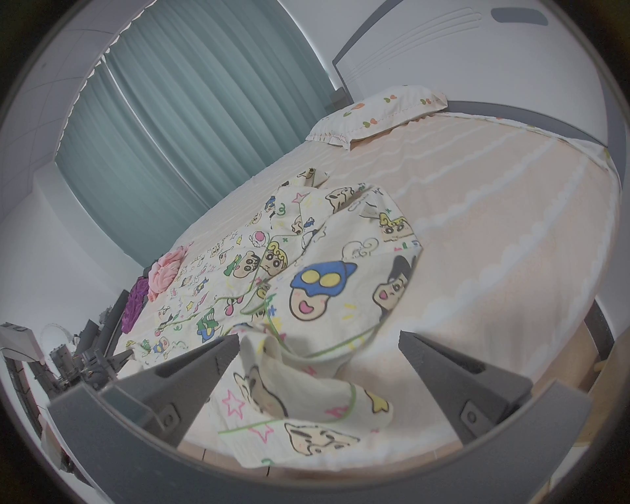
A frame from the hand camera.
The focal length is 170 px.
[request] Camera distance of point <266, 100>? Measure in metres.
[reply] 1.119 metres.
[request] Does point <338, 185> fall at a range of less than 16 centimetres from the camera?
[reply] No.
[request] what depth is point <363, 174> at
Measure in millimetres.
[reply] 293 millimetres.
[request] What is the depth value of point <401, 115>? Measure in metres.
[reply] 0.396 metres.
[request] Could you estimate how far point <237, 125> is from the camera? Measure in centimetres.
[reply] 119.6 centimetres.
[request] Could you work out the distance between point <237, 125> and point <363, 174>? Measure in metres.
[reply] 1.525 metres.
